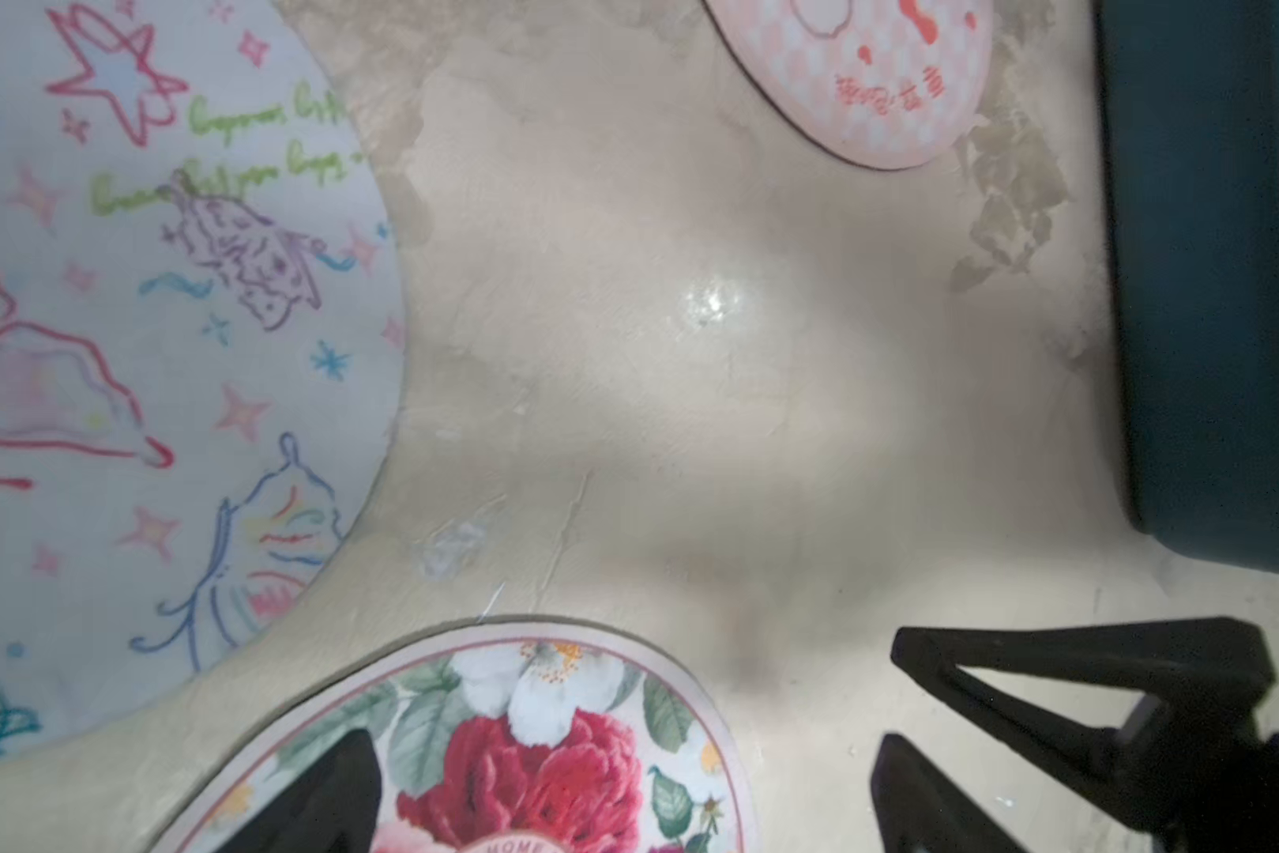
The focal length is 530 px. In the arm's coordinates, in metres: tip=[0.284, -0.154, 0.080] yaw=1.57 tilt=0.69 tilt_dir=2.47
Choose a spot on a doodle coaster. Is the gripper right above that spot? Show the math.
Doodle coaster: pixel (155, 311)
Spot straight below the gripper: (540, 663)
Gap right in the picture ≈ -0.086 m
Gap up in the picture ≈ 0.082 m
Picture right, in the arm's axes = (cos(yaw), sin(yaw)) = (cos(1.57), sin(1.57)) = (0.001, 1.000)
Picture up, in the arm's axes = (-sin(yaw), cos(yaw)) = (-1.000, 0.001)
Move = gap right × picture right + gap up × picture up = -0.086 × (0.001, 1.000) + 0.082 × (-1.000, 0.001) = (-0.082, -0.086) m
Target = tip + move = (0.284, -0.154) + (-0.082, -0.086) = (0.202, -0.240) m
Distance to move = √((-0.082)² + (-0.086)²) = 0.119 m
Lined up (within 0.02 m)? 0.119 ≥ 0.02, so no
